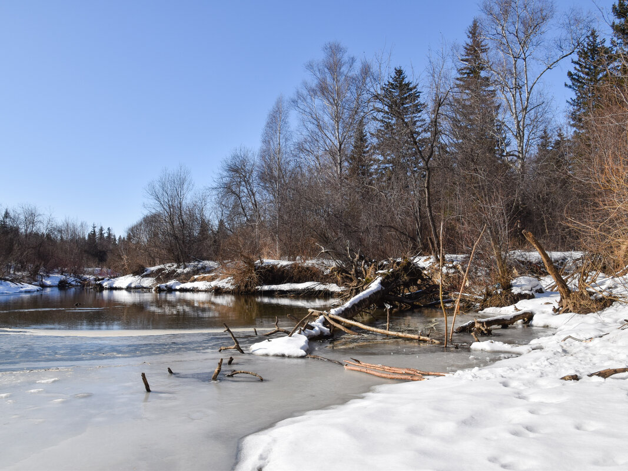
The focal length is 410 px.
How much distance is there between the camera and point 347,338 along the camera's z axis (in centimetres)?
773

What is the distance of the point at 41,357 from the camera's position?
240 inches

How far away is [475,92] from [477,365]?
13869 mm

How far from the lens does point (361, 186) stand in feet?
59.1

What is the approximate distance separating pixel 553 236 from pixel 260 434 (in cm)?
1708

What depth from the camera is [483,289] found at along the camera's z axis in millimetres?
11280

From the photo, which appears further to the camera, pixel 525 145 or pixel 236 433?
pixel 525 145

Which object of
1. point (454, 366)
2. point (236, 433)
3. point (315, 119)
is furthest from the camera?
point (315, 119)

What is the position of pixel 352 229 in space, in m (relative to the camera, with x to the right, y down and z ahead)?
(1.56, -0.23, 16.93)

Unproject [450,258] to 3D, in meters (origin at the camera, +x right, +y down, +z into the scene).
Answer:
(4.17, 0.69, 12.76)

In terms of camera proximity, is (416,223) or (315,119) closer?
(416,223)

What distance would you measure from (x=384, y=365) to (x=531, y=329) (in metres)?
4.51

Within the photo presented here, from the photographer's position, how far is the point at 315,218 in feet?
59.4

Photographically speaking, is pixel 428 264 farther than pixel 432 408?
Yes

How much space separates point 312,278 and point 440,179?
7766 millimetres

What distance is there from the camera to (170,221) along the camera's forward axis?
115 feet

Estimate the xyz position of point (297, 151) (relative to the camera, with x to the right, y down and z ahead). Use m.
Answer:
(-1.18, -5.98, 29.20)

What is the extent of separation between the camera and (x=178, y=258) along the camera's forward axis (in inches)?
1323

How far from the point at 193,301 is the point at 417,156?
11301 millimetres

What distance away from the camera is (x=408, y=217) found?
15.8 meters

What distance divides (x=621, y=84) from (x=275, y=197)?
2268 cm

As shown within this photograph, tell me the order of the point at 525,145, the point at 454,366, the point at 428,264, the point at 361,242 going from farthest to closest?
the point at 525,145, the point at 361,242, the point at 428,264, the point at 454,366

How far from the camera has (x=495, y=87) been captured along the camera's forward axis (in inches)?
848
